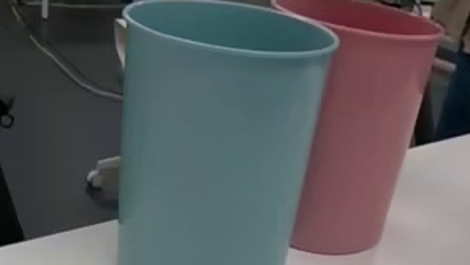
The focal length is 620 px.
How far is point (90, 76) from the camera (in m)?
3.477
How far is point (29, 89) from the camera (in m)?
3.142
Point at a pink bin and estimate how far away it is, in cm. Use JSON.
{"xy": [379, 78], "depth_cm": 49.4}
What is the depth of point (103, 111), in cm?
313.0
